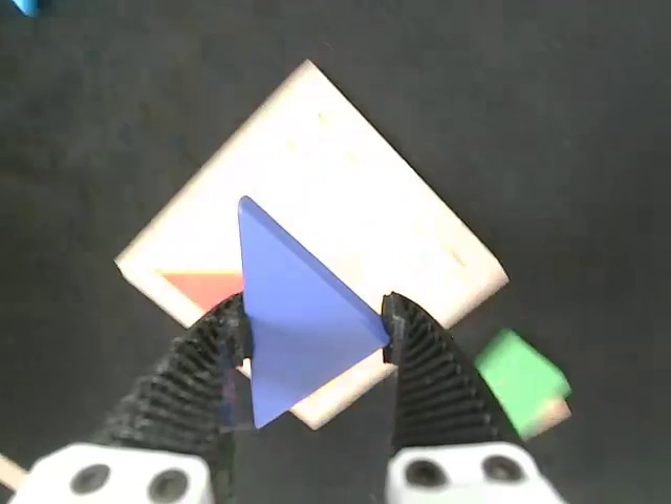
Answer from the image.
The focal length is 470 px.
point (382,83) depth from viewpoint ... 19.1 centimetres
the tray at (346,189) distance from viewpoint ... 20.3 centimetres
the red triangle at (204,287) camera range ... 21.3 centimetres
